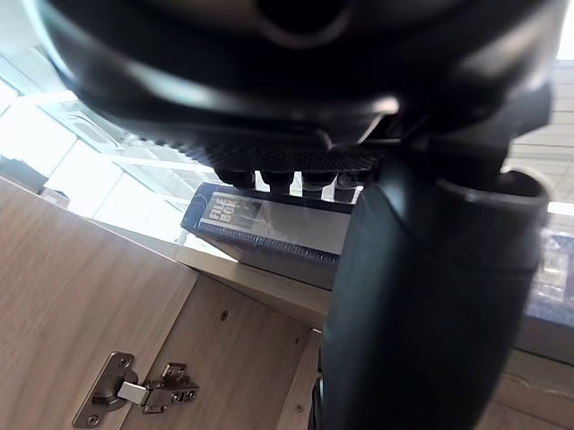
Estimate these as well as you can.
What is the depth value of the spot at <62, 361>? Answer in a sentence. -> The spot at <62, 361> lies at roughly 6.7 in from the camera.
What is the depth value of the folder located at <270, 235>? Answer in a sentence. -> The folder located at <270, 235> lies at roughly 5.1 in from the camera.
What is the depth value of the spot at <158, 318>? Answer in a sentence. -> The spot at <158, 318> lies at roughly 8.5 in from the camera.
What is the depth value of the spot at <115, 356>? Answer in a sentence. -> The spot at <115, 356> lies at roughly 7.6 in from the camera.
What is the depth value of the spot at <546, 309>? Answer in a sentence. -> The spot at <546, 309> lies at roughly 4.2 in from the camera.
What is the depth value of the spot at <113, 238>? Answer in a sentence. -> The spot at <113, 238> lies at roughly 7.4 in from the camera.
